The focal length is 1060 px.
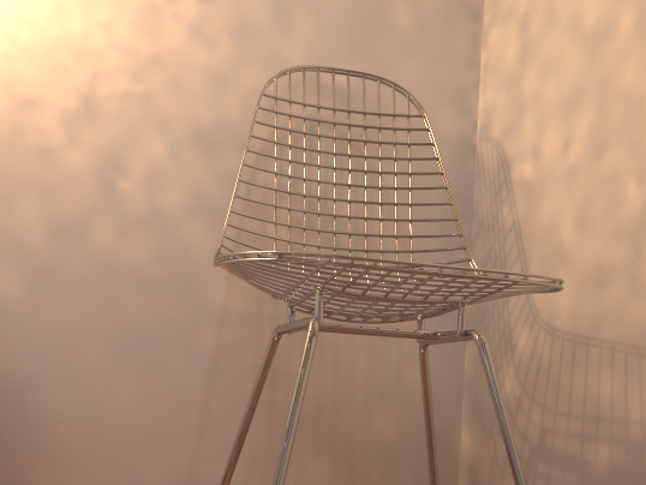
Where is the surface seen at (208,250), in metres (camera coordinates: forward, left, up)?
(2.00, 0.21, -0.02)

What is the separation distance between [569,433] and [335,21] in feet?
3.04

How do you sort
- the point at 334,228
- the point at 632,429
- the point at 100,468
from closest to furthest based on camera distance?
the point at 632,429
the point at 100,468
the point at 334,228

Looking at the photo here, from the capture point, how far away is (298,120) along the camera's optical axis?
2.11 m

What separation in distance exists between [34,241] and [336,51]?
2.34 feet

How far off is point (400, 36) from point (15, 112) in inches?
31.2

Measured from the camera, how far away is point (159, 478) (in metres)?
1.91

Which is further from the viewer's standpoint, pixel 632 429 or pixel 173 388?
pixel 173 388

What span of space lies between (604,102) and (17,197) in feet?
3.40

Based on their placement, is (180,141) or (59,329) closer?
(59,329)

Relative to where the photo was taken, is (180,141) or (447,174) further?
(447,174)

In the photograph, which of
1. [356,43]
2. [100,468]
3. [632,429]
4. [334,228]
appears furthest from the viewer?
[356,43]

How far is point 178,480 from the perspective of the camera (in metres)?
1.92

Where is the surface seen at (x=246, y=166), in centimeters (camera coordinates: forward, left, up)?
(194, 14, 13)

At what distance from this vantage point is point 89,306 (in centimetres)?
189

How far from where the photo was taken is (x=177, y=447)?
6.33 feet

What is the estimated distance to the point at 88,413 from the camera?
1.87 metres

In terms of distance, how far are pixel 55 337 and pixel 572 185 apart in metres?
0.97

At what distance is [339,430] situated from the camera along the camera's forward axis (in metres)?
2.07

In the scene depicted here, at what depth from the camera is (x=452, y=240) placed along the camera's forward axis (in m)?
2.23

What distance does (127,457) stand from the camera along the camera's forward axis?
189 centimetres

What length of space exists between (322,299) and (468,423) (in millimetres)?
681

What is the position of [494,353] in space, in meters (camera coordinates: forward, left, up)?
(2.12, -0.34, -0.22)
